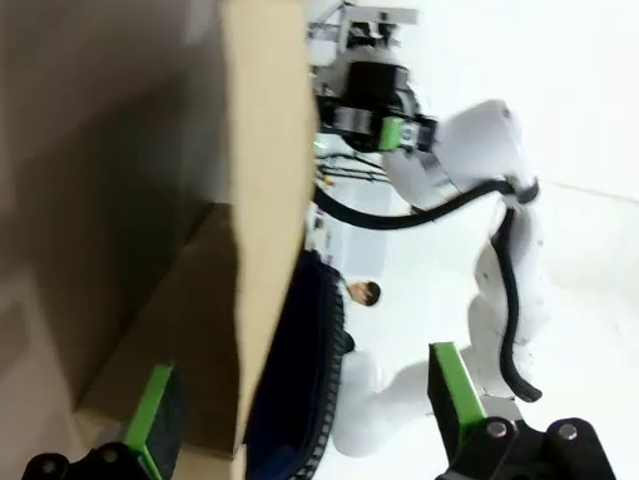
Guess how far pixel (75, 28) is from the lens. The z-distance from the camera to pixel (75, 28) is 0.14 meters.
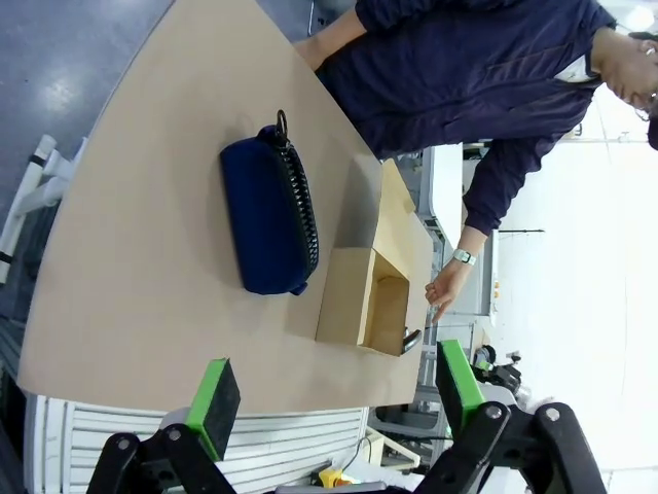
Guess how far pixel (519, 50) is from the lens. The z-distance from the camera to pixel (519, 50) is 0.58 meters.
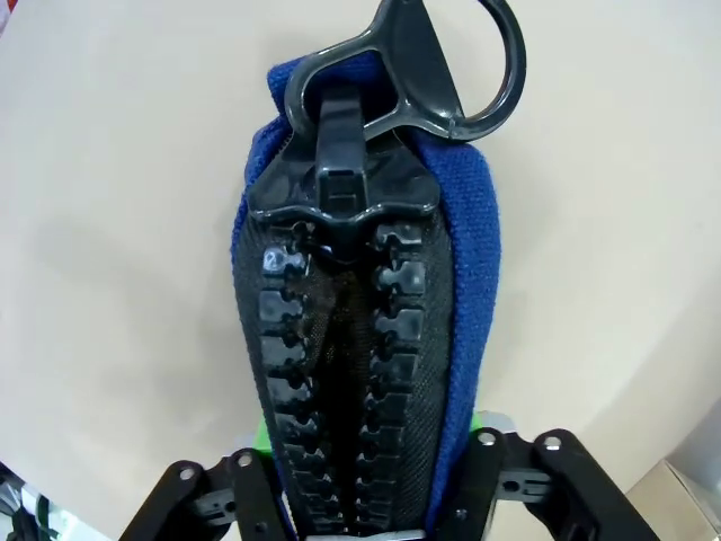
Guess how far pixel (42, 463) is from the lens. The z-distance from the camera to pixel (42, 463) is 0.21 meters.
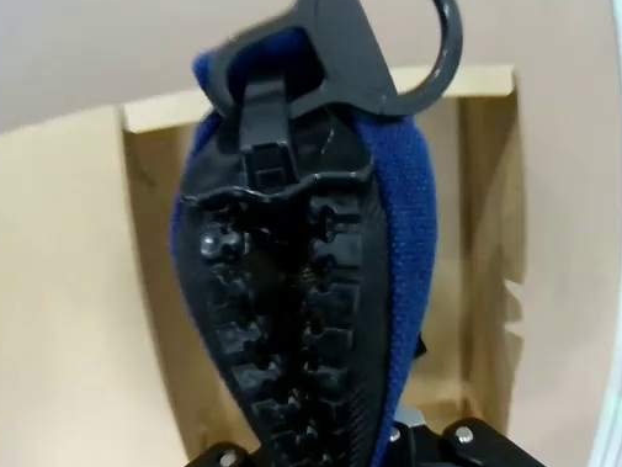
Guess how far pixel (420, 401) is from the lens. The z-distance from the camera to pixel (420, 401) is 0.30 meters.
